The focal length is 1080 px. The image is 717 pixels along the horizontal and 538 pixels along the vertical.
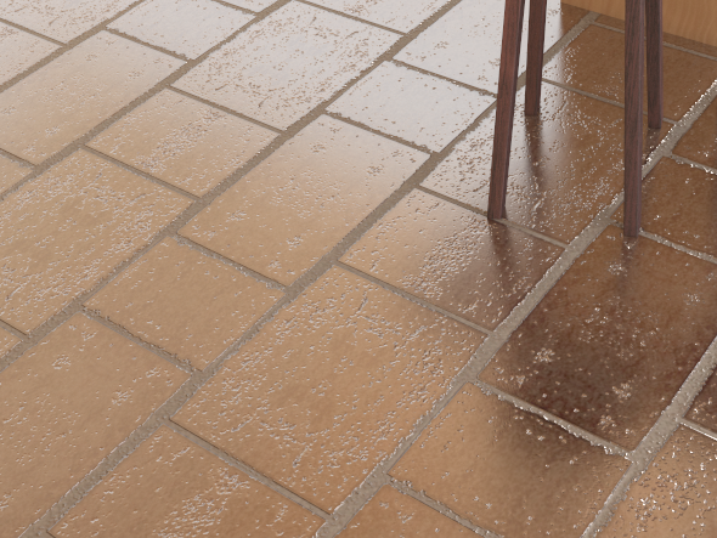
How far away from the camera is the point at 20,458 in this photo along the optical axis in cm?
206

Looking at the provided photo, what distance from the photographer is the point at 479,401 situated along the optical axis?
202cm

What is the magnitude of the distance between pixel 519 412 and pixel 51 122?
1540mm

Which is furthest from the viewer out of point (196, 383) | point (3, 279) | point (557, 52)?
point (557, 52)

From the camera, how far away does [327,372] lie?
6.96ft

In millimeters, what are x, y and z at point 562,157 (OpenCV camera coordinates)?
(480, -264, 2529)

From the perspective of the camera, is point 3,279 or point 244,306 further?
point 3,279

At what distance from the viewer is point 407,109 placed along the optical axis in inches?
108

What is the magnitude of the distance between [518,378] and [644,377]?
241mm

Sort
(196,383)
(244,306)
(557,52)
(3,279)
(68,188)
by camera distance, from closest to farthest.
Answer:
(196,383) → (244,306) → (3,279) → (68,188) → (557,52)

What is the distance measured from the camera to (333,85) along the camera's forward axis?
2.85 meters

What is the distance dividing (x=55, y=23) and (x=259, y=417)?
169 centimetres

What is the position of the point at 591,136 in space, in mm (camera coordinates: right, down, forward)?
(560, -319, 2575)

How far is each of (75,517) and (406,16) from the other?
5.69 ft

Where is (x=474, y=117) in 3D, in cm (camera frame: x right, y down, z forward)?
(29, -38, 268)

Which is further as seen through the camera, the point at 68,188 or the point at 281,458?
the point at 68,188

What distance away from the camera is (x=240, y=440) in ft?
6.64

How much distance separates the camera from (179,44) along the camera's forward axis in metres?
3.08

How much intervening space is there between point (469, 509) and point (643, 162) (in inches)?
40.7

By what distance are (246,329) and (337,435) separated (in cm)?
35

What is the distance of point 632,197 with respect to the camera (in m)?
2.25

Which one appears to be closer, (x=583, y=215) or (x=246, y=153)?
(x=583, y=215)

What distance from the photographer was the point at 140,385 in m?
2.15
